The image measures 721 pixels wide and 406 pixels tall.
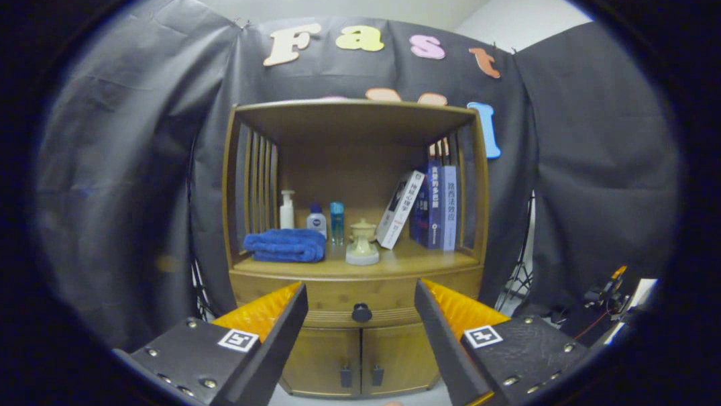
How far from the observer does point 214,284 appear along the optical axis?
69.5 centimetres

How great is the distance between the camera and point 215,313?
709 millimetres

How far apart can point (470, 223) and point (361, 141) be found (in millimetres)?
448

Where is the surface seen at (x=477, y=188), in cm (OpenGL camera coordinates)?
(25.8, 3.5, -43.5)

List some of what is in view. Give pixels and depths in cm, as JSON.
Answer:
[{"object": "round dark knob", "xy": [361, 313], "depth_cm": 36.7}, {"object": "wooden cabinet", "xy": [357, 345], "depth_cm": 39.0}, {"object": "countertop", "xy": [411, 260], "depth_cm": 48.7}, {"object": "folded blue towel", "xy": [285, 245], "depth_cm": 44.6}, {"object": "cream ceramic jar", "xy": [362, 243], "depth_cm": 48.3}]

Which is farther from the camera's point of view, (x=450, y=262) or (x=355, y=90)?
(x=355, y=90)

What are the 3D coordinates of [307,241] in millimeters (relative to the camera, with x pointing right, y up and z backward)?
(-115, -96, -463)

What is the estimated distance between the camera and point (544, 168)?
0.862 meters

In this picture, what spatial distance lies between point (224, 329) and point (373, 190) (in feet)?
2.328

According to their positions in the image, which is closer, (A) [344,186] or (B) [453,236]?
(B) [453,236]

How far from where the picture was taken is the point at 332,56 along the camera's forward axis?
75.5 centimetres

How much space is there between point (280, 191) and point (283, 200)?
0.039 m

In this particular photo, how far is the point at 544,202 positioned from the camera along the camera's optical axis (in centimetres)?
88.2

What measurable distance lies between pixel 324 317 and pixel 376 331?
0.114 m

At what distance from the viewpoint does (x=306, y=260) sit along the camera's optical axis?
454 mm

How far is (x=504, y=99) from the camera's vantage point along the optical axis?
854 mm

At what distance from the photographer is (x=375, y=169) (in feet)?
2.490

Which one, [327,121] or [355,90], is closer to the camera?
[327,121]
